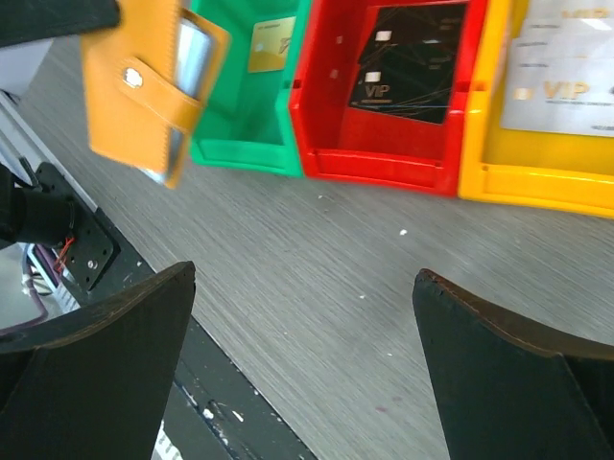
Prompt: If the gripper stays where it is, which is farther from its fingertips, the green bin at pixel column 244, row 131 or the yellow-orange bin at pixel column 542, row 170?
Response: The green bin.

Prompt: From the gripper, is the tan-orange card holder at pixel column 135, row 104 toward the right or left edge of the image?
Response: Left.

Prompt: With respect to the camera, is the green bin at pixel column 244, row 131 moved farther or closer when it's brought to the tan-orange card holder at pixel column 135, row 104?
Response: Closer.

